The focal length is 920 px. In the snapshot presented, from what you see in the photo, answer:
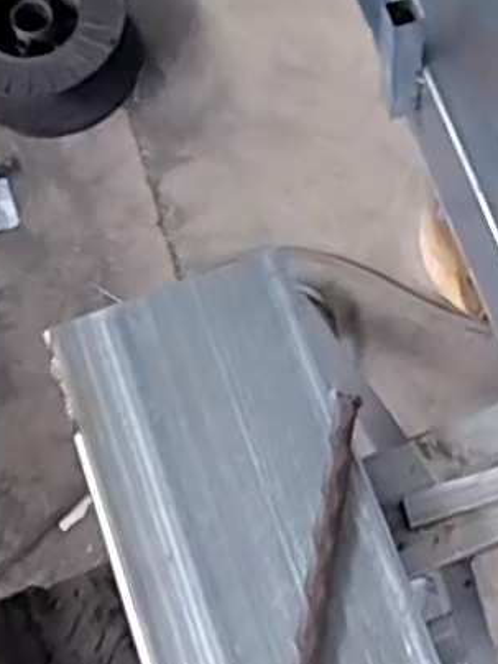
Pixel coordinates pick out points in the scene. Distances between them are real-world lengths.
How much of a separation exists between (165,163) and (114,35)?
0.601 feet

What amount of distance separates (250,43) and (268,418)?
1.018 metres

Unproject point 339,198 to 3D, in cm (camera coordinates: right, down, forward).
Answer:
(13.1, -19.2, 133.9)

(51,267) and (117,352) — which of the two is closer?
(117,352)

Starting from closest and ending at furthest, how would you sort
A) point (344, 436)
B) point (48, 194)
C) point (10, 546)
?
1. point (344, 436)
2. point (10, 546)
3. point (48, 194)

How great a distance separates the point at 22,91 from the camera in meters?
1.336

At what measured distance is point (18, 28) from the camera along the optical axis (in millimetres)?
1344

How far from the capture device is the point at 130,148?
1369 mm

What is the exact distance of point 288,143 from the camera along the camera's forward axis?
4.484 feet

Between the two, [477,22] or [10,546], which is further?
[10,546]

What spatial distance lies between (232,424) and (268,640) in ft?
0.394

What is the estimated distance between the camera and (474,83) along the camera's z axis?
1.741 ft

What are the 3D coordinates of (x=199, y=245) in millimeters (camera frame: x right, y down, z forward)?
(-68, -120, 1320)

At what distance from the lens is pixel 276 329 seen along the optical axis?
21.15 inches

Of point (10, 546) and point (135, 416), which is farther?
point (10, 546)

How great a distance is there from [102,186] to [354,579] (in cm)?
98.5

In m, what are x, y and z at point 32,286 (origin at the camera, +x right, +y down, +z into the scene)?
(-0.301, -0.061, 1.321)

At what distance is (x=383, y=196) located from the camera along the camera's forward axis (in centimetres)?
132.8

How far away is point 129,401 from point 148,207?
83.9 cm

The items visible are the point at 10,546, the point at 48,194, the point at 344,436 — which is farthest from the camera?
the point at 48,194

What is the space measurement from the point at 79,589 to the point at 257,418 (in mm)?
151

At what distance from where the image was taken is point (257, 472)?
51.2cm

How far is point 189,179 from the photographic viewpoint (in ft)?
4.432
